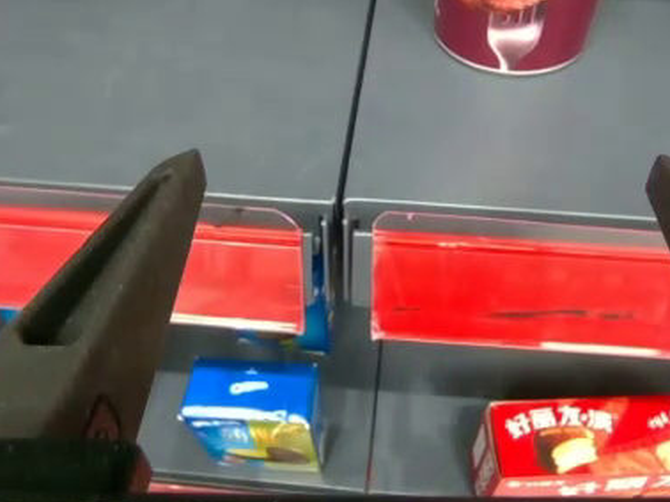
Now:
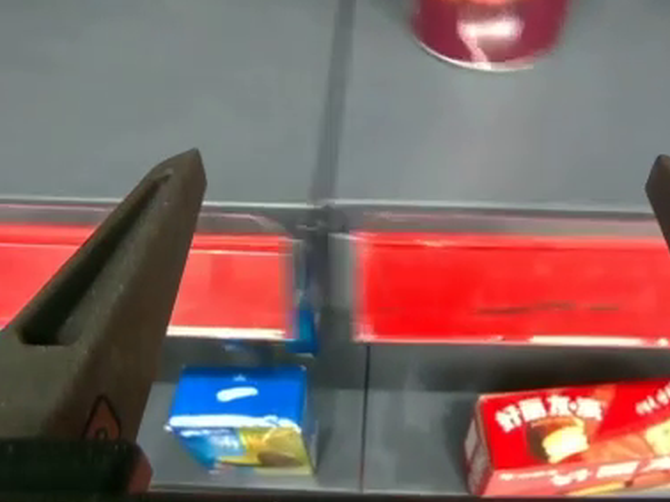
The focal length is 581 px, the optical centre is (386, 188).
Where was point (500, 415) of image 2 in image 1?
[510, 423]
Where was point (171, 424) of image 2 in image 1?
[182, 414]
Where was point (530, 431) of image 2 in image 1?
[539, 441]
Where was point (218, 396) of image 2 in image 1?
[230, 388]
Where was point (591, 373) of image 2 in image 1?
[605, 386]
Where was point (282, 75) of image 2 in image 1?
[306, 73]
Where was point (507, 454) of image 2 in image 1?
[515, 463]
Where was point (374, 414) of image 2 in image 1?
[384, 414]
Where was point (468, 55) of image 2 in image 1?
[490, 60]
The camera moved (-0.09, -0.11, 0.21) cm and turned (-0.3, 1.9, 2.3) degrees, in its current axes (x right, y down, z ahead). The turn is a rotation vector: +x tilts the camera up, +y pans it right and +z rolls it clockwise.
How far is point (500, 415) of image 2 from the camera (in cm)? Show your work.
In image 1: (510, 423)
Lens distortion: small
With the camera's turn undone = (510, 423) rotated by (0.3, -1.9, -2.3) degrees = (499, 413)
Shift in y = 413 - 415 = -2 px, too small to triangulate
Estimated depth ≈ 46.7 cm
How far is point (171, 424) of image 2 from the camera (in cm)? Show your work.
In image 1: (182, 414)
Lens distortion: small
With the camera's turn undone = (182, 414) rotated by (0.3, -1.9, -2.3) degrees = (170, 422)
Shift in y = 422 - 424 = -2 px, too small to triangulate
Estimated depth ≈ 44.5 cm
